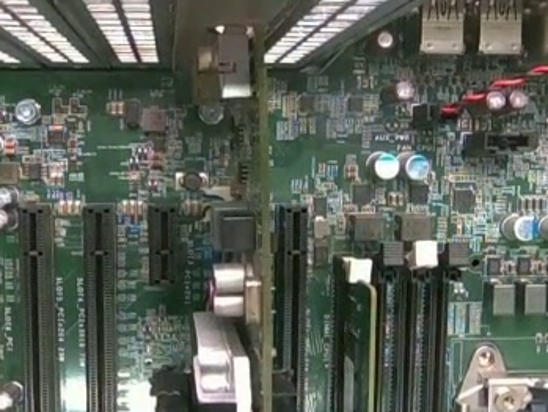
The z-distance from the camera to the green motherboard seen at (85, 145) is 19 centimeters.
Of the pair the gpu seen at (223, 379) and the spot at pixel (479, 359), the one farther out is the spot at pixel (479, 359).
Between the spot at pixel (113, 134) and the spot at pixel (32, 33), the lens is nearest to the spot at pixel (32, 33).
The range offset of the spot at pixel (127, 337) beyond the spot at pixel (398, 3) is 9 centimeters.
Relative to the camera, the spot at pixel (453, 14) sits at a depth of 19 centimeters.
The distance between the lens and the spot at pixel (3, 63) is 17 centimeters.
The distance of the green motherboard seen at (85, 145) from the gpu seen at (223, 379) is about 10 centimeters.
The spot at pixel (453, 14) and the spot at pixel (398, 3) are 9 centimeters apart.
